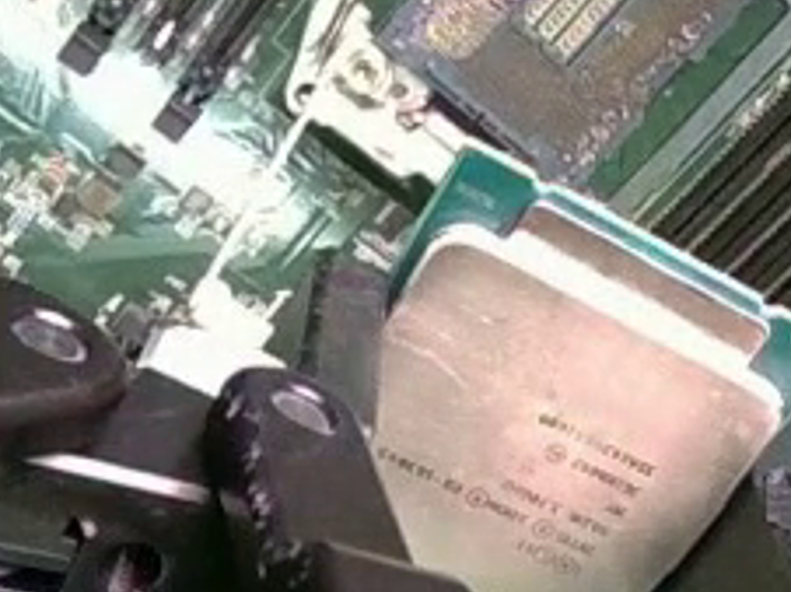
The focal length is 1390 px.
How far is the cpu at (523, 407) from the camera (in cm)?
15.1
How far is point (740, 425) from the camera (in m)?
0.145
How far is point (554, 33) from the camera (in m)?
0.265
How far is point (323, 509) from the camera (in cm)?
10.1
